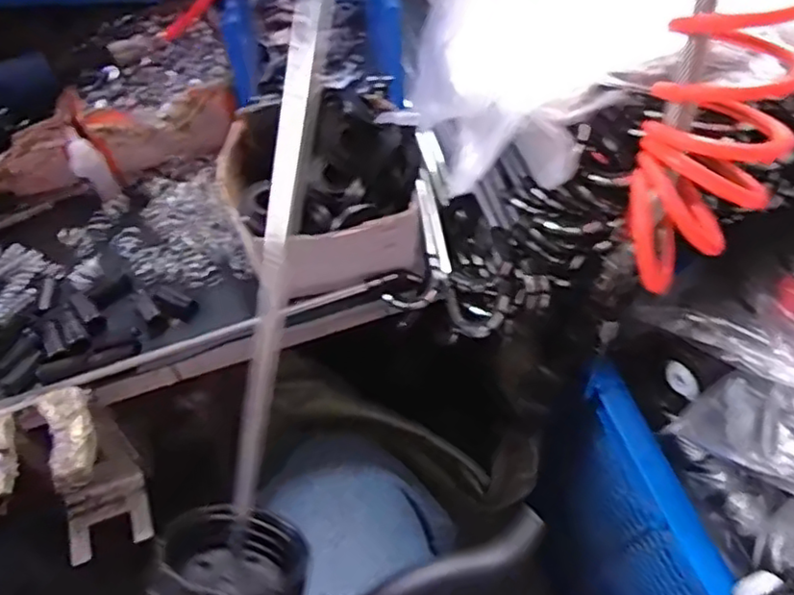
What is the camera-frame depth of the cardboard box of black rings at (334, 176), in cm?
50.3
